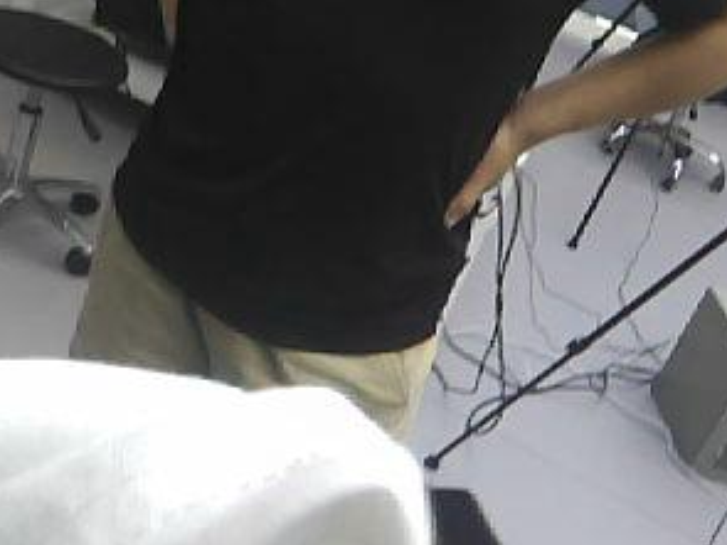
camera to point 3,279 distance pls
~2.45 m.

camera to point 57,178 distance pls
~2.75 m.

camera to point 269,70 distance pls
~1.01 m.

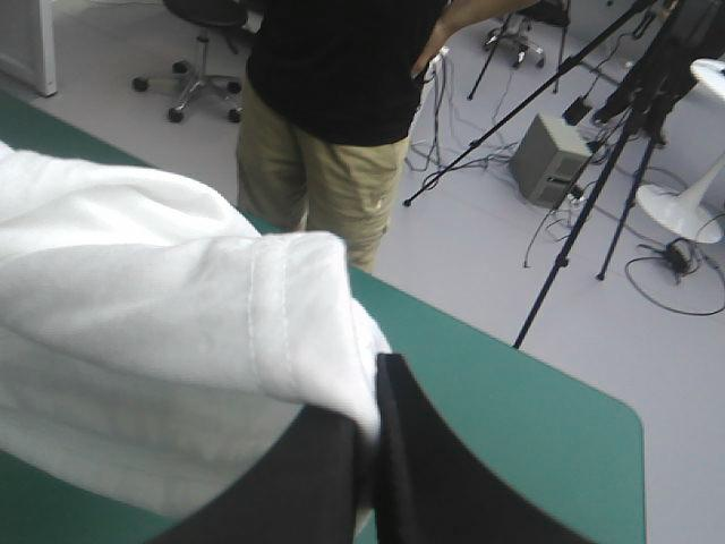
camera to point 471,200 distance pls
~2.52 m.

camera to point 466,405 distance pls
~0.71 m.

camera to point 709,214 distance pls
~3.01 m.

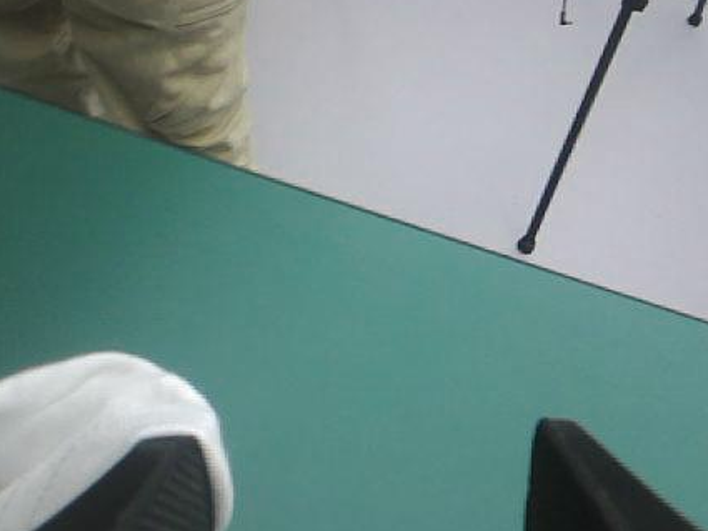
camera to point 284,253 distance pls
~0.40 m.

camera to point 640,112 distance pls
~1.69 m.

camera to point 413,44 distance pls
~1.66 m.

